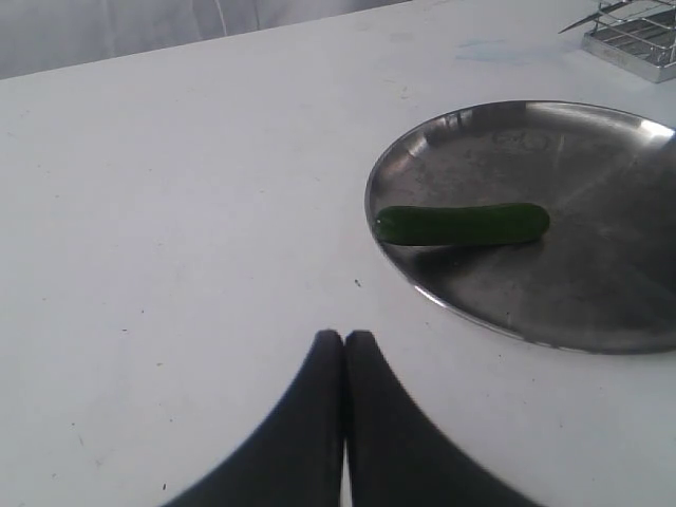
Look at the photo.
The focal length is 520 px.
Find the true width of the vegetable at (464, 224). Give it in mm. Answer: approximately 25 mm
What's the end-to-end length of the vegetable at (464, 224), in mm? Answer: approximately 111 mm
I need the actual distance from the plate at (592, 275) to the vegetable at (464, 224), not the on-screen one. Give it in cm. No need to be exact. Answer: approximately 8 cm
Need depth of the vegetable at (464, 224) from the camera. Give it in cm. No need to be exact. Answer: approximately 32 cm
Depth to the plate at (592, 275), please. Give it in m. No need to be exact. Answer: approximately 0.30 m
